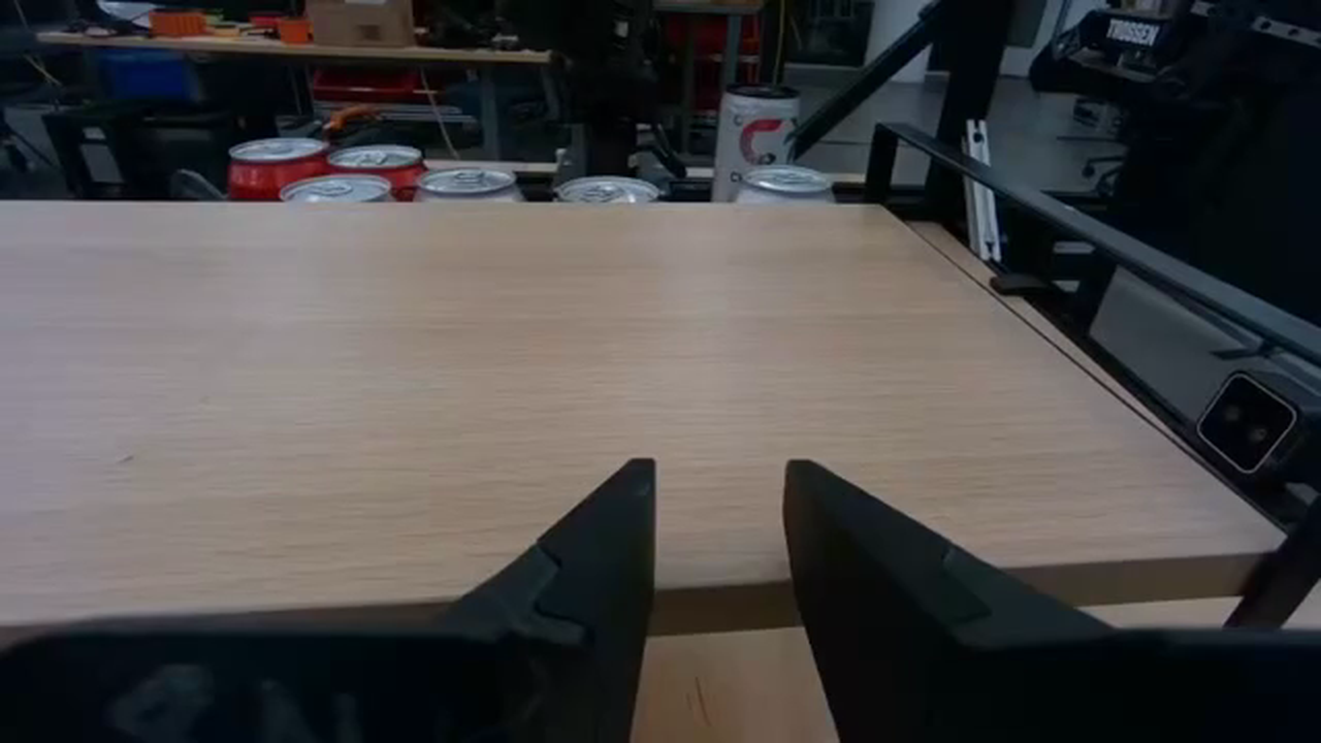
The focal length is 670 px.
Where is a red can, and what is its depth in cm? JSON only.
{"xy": [273, 164], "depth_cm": 39.7}
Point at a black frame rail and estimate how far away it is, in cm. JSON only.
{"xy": [1282, 580], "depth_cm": 11.8}
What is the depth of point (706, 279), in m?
0.21
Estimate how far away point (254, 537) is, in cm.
11.4
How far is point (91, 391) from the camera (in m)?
0.15
